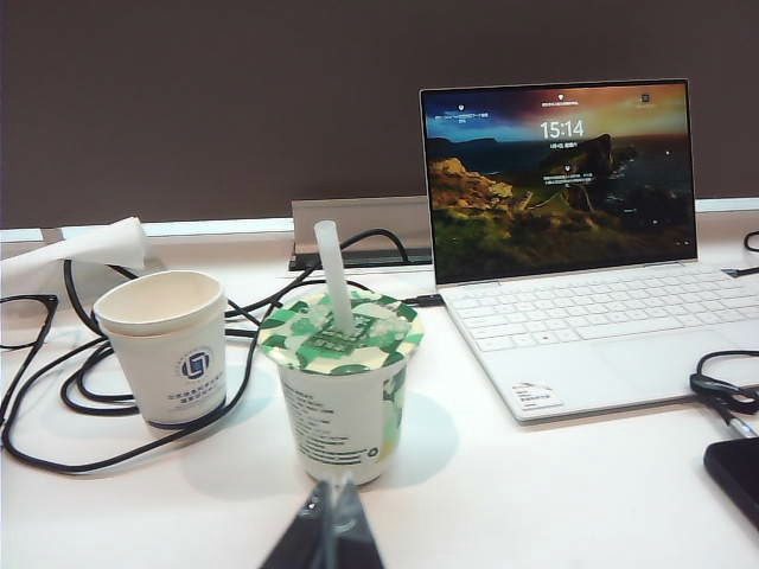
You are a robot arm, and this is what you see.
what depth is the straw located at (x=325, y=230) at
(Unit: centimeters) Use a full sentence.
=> The camera is separated from the straw located at (x=325, y=230) by 26.4 centimeters.
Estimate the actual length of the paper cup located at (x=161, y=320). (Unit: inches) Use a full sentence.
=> Physically, the paper cup located at (x=161, y=320) is about 3.9 inches in length.
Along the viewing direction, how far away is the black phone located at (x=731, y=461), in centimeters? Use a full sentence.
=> In this image, the depth of the black phone located at (x=731, y=461) is roughly 31.4 centimeters.
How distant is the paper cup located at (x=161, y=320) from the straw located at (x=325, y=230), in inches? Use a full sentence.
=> A string stretched from the straw located at (x=325, y=230) to the paper cup located at (x=161, y=320) would measure 4.7 inches.
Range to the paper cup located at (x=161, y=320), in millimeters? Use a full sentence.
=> The range from the camera to the paper cup located at (x=161, y=320) is 311 millimeters.
